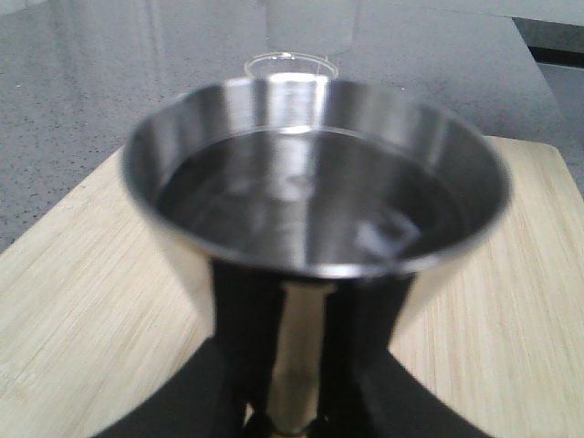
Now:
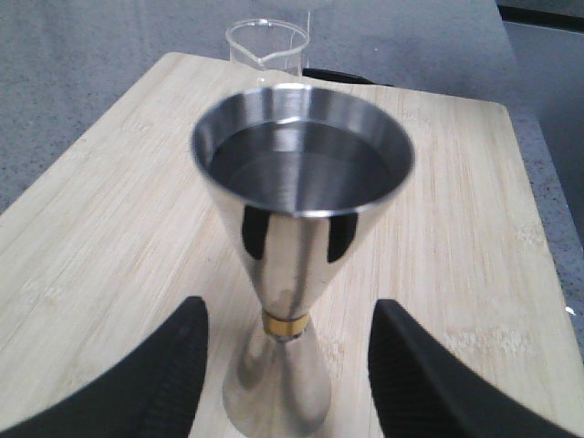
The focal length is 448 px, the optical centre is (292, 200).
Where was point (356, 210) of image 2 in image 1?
moved
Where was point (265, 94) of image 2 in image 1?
moved
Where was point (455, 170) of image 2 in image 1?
[511, 221]
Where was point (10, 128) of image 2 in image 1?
[6, 173]
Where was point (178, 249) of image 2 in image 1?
[183, 320]
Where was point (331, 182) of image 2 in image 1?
moved
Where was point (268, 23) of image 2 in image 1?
[291, 56]
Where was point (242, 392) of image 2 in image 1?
out of view
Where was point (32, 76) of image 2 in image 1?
[37, 118]
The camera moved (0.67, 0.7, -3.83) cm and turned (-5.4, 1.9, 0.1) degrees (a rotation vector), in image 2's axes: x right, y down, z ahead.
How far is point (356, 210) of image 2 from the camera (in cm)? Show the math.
Same point in image 1: it moved, so can't triangulate
Estimated depth: about 8.1 cm
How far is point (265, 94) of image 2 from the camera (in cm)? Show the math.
Same point in image 1: it moved, so can't triangulate
Estimated depth: about 11.1 cm
